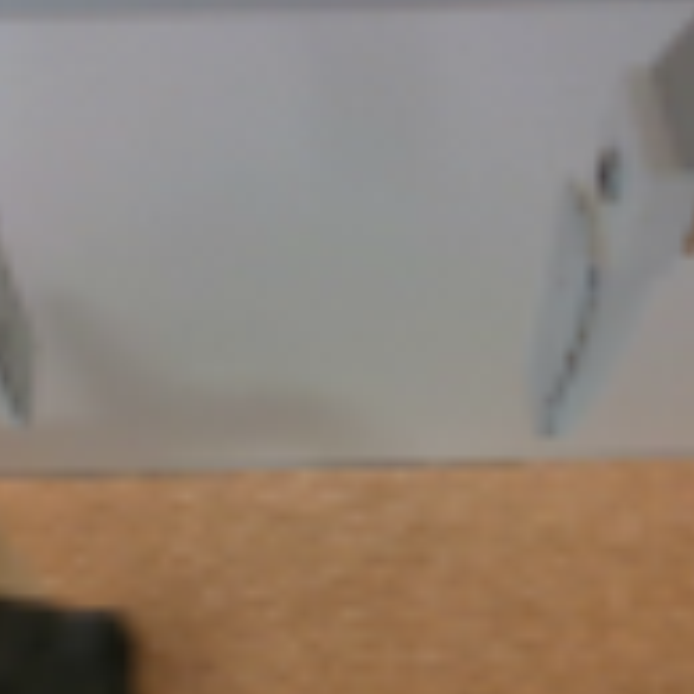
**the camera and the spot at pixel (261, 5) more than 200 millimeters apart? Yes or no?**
Yes

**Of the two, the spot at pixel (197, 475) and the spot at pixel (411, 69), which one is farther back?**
The spot at pixel (197, 475) is more distant.

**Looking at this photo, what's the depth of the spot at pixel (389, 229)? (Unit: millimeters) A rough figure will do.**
Roughly 370 millimeters.

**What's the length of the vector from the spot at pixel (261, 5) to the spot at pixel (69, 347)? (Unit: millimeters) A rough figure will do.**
Around 155 millimeters.

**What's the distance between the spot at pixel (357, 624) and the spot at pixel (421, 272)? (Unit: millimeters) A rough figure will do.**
Around 134 millimeters, point to point.

